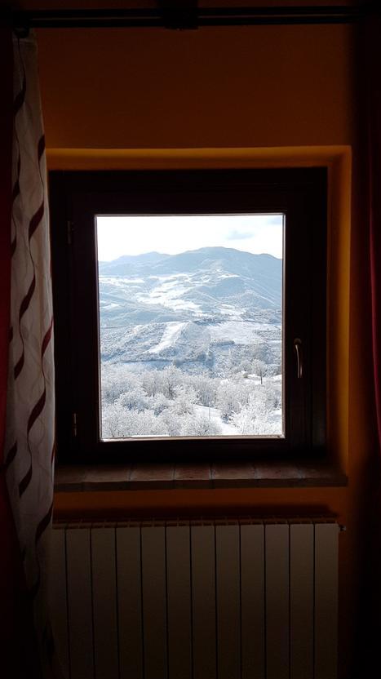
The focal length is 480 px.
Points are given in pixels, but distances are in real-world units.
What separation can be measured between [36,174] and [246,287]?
81 cm

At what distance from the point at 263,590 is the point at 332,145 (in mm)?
1489

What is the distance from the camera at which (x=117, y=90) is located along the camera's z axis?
1.55 m

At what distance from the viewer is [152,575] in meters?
1.57

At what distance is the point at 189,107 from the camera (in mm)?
1558

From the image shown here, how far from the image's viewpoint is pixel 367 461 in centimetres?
167

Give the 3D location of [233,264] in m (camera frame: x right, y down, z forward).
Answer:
(0.16, -0.28, 1.78)

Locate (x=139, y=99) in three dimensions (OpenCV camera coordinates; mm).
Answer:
(-165, -780, 1556)

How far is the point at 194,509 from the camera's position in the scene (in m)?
1.67

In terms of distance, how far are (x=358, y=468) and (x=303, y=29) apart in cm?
147

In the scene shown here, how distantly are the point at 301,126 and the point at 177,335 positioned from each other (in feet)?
2.70

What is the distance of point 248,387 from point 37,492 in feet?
2.67

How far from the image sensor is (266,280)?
1.77 metres

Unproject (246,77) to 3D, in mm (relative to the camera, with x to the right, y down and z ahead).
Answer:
(183, -850, 1554)

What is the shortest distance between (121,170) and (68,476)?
3.63 ft

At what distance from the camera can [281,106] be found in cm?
156

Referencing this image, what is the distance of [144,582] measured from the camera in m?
1.58

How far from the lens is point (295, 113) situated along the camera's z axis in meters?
1.57
